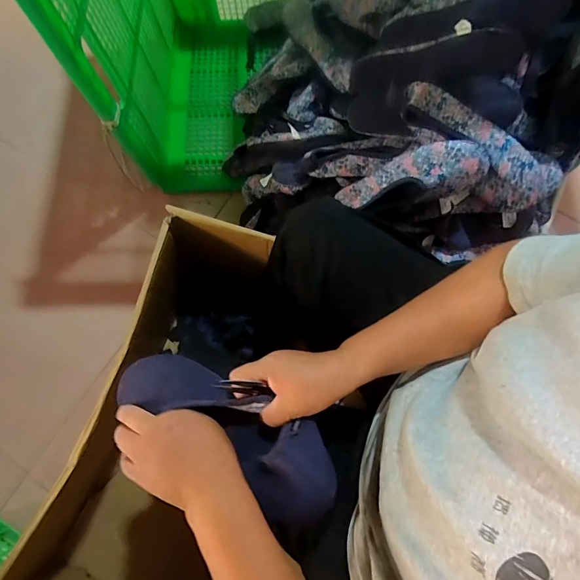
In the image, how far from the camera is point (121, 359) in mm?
601

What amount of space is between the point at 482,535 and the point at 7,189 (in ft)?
4.203

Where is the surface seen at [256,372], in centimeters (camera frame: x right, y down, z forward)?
(-3.4, 8.4, 38.2)

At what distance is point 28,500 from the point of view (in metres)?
0.825

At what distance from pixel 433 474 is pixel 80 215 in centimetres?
102.7

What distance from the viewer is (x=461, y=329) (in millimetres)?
380

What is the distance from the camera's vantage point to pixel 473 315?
0.371 metres

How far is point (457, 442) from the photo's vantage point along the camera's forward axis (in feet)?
1.005

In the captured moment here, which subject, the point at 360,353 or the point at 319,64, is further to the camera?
the point at 319,64

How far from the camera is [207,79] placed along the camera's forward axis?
1.088 meters

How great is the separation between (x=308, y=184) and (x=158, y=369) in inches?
18.50

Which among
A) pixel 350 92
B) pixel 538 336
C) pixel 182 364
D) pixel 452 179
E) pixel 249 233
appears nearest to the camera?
pixel 538 336

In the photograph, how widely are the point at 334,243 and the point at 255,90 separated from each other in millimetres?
540

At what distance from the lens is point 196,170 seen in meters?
0.998

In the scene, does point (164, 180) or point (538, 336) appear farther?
point (164, 180)

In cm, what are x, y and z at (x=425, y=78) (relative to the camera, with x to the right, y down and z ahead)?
(21.9, -34.3, 61.3)

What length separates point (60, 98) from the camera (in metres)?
0.971

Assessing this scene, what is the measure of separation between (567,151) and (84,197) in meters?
1.104

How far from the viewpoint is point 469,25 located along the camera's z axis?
1.936ft

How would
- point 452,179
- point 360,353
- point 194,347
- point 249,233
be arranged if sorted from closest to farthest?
point 360,353 → point 452,179 → point 249,233 → point 194,347

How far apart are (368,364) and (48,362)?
87.5 cm

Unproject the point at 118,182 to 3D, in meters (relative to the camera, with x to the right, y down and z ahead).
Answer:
(-0.466, -0.290, 1.025)

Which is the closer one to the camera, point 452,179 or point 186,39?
point 452,179
